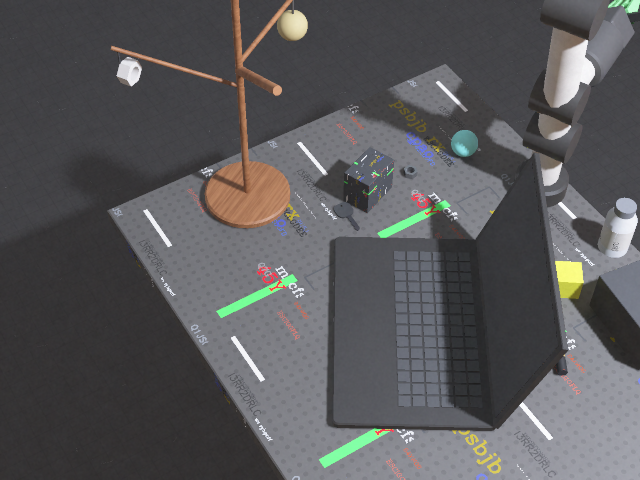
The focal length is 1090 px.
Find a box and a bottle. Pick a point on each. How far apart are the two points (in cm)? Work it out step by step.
Box: pixel (368, 179), depth ≈ 163.4 cm
Bottle: pixel (618, 228), depth ≈ 157.5 cm
Offset across the image ≈ 36.5 cm
Depth offset = 163.4 - 157.5 = 5.9 cm
Straight-line distance = sqrt(offset across the image^2 + depth offset^2) = sqrt(36.5^2 + 5.9^2) = 37.0 cm
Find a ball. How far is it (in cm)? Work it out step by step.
Position in the image: (464, 143)
Edge pixels: (455, 152), (473, 134)
Apparent size = sqrt((473 - 455)^2 + (152 - 134)^2) = 25 px
True size ≈ 4.1 cm
Distance = focal length * true size / apparent size = 1090 * 4.1 / 25 = 178.8 cm
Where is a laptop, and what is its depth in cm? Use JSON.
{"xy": [448, 321], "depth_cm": 153.4}
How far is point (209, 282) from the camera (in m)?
1.589
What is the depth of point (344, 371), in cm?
148.0
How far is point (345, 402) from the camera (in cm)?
144.9
